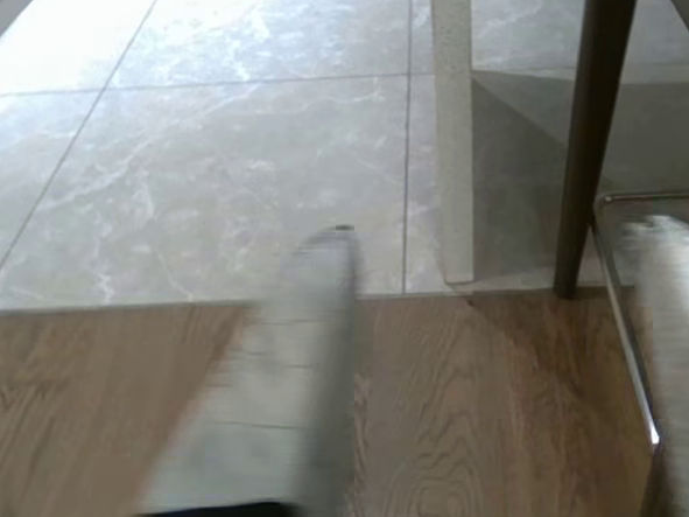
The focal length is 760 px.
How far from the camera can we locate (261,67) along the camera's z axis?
1550 millimetres

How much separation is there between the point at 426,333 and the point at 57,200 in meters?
0.670

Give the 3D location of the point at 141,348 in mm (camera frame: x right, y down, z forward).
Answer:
(-262, 118, 1021)

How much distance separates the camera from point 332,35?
1.616 metres

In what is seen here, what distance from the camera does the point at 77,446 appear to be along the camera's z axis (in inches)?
36.28

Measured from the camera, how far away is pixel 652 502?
0.581 m

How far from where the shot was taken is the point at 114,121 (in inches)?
56.75

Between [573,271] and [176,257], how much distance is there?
1.873ft

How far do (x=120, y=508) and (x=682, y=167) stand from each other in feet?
3.122

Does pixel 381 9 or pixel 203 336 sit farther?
pixel 381 9

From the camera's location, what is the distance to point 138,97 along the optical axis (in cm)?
149.9

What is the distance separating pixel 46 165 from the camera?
4.458 ft

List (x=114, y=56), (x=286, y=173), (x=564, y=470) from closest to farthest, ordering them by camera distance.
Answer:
(x=564, y=470) < (x=286, y=173) < (x=114, y=56)

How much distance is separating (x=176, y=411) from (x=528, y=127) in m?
0.755

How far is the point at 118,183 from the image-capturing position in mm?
1296

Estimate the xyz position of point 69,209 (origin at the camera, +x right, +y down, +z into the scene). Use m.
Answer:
(-0.431, -0.077, 1.256)

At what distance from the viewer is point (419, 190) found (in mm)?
1199

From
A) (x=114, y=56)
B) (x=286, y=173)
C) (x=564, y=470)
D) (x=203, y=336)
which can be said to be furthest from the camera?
(x=114, y=56)

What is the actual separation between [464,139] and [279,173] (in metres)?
0.468

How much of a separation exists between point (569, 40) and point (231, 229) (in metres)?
0.812

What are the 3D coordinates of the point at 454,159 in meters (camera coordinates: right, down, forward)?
(0.133, -0.118, 0.893)

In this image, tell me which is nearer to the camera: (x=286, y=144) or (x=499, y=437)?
(x=499, y=437)

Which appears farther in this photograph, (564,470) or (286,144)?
(286,144)
